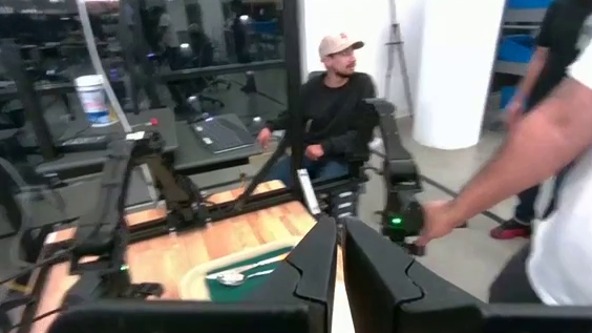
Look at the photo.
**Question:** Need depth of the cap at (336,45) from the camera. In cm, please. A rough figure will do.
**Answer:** 174 centimeters

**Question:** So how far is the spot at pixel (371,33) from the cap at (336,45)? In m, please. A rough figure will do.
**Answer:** 2.10 meters

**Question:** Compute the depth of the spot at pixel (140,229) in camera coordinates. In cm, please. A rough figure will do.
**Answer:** 104 centimeters

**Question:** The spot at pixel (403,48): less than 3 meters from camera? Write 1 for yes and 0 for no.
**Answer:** 0

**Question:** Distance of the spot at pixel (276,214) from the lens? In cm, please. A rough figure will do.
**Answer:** 109 centimeters

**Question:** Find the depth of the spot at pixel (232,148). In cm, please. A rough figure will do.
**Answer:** 142 centimeters

